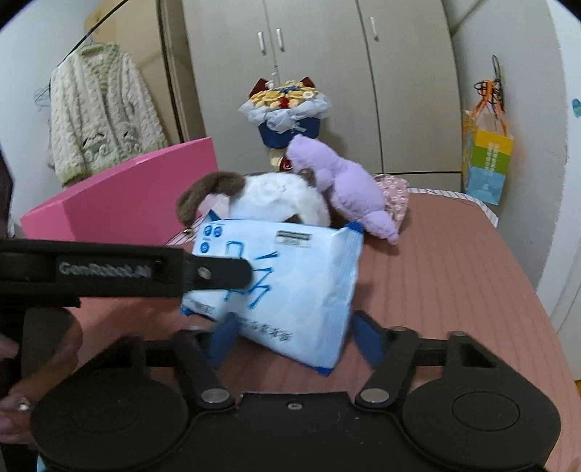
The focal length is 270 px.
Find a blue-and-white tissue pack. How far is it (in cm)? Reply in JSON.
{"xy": [295, 307], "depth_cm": 14.2}
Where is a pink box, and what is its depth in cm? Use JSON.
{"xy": [126, 203], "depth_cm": 25.4}
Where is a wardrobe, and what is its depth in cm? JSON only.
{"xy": [382, 58], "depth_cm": 75.9}
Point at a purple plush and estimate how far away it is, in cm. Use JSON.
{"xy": [354, 194], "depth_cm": 21.5}
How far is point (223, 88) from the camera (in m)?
0.913
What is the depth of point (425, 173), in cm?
95.9
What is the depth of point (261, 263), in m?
0.157
